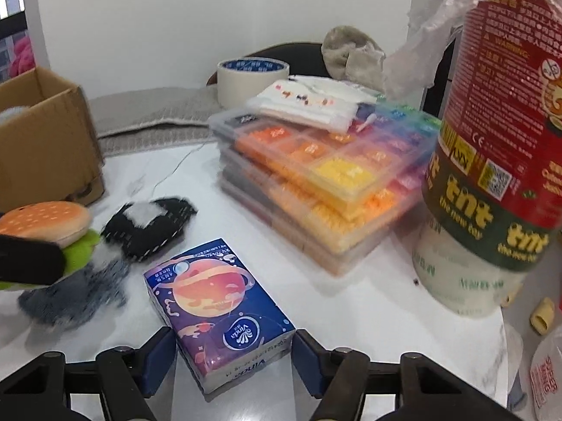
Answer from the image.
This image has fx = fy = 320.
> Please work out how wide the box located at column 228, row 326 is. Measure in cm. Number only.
4.4
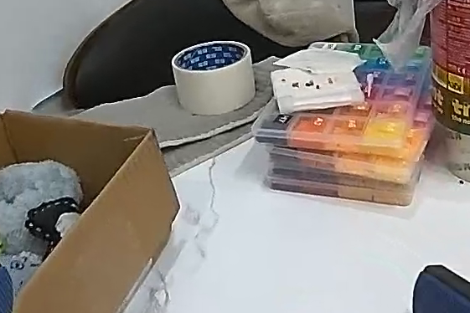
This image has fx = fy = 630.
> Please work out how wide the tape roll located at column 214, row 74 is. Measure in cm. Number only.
8.4
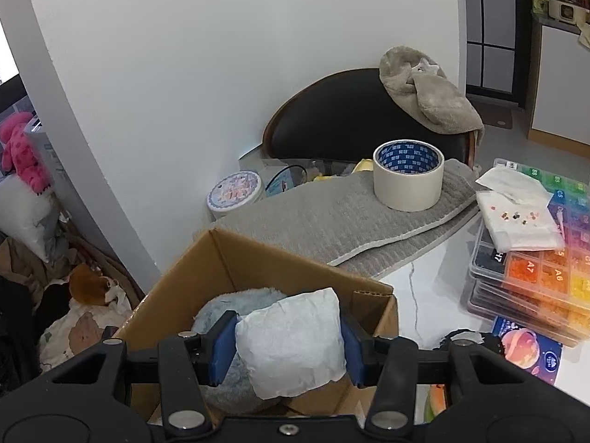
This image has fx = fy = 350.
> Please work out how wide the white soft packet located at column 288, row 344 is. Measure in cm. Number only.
3.8
